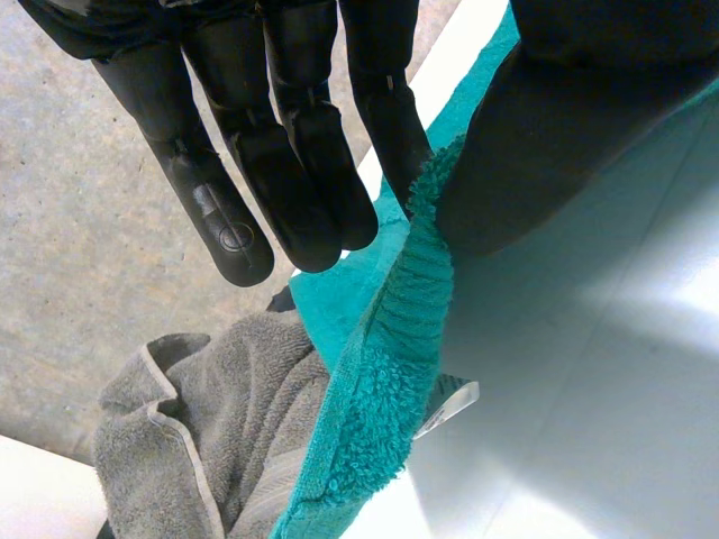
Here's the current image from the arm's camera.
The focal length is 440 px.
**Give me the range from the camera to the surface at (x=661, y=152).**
~207 mm

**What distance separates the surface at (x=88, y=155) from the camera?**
~579 mm

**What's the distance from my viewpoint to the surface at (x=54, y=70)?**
~556 mm

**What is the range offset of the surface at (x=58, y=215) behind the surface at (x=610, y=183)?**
~353 mm

